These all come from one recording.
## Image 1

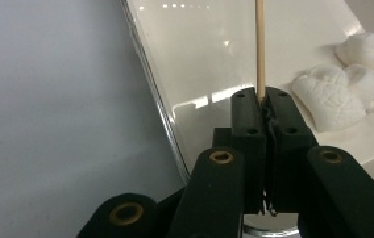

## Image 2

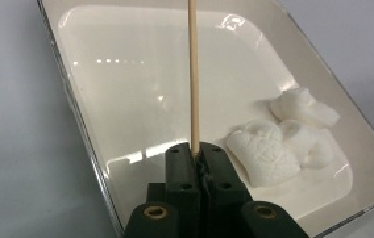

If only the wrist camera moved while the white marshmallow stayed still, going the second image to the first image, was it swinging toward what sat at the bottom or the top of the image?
the bottom
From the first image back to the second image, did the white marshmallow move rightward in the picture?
no
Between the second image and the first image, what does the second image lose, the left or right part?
left
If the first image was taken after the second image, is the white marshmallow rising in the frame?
yes
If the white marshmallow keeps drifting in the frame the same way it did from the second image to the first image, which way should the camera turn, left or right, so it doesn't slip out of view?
right
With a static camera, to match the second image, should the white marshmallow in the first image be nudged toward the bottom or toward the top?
toward the bottom
